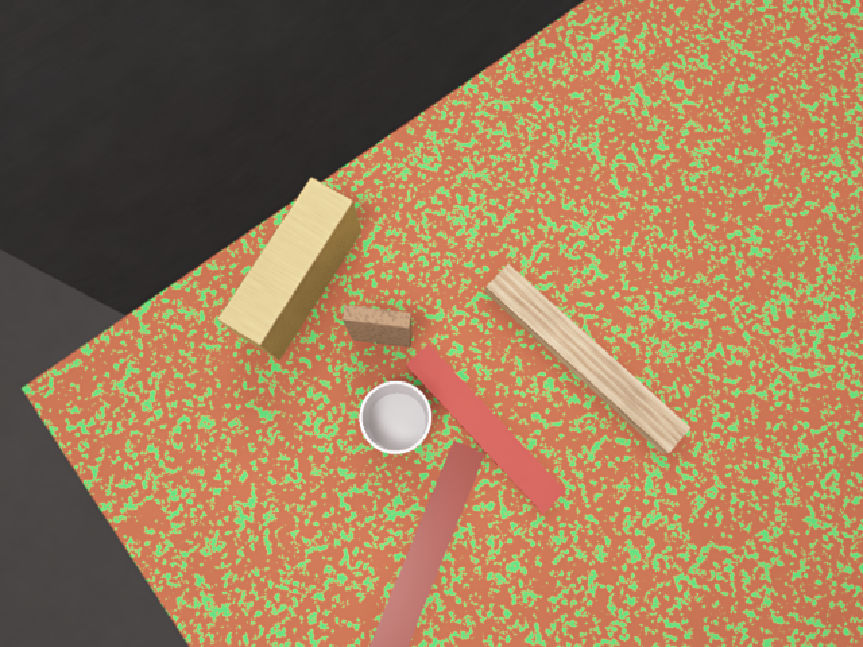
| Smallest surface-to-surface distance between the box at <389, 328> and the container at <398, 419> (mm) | 41mm |
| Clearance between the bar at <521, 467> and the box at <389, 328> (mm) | 10mm |
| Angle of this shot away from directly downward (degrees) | 11 deg |
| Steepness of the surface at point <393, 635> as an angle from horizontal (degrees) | 0 deg |
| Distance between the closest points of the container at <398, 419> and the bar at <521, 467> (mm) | 13mm |
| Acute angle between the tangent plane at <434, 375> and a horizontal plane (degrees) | 0 deg |
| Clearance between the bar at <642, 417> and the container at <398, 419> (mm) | 121mm |
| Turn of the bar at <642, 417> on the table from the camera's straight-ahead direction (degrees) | 51 deg |
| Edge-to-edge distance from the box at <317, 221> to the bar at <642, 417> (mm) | 137mm |
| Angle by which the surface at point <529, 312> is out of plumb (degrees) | 89 deg |
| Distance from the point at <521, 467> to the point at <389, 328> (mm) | 187mm |
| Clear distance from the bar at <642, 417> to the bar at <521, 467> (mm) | 77mm |
